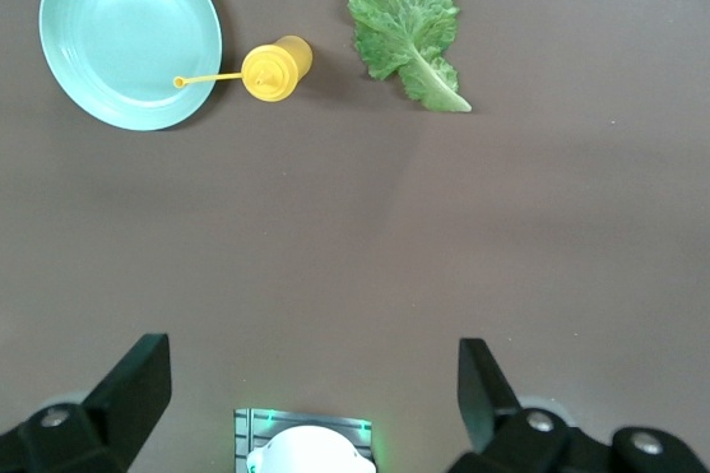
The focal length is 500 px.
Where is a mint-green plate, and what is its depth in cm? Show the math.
Pixel: (128, 19)
Opposite edges: (41, 34), (219, 34)
Size in the image = 219 - 41 = 178 px
True size: about 19.5 cm
Depth = focal length * true size / size in the image = 500 * 19.5 / 178 = 54.8 cm
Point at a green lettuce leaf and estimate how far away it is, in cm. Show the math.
Pixel: (403, 10)
Opposite edges: (356, 47), (456, 34)
Size in the image = sqrt((456 - 356)^2 + (47 - 34)^2) = 101 px
True size: about 10.8 cm
Depth = focal length * true size / size in the image = 500 * 10.8 / 101 = 53.5 cm
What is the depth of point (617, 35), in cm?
52.3
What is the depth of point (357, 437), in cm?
71.0
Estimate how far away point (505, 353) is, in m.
0.654
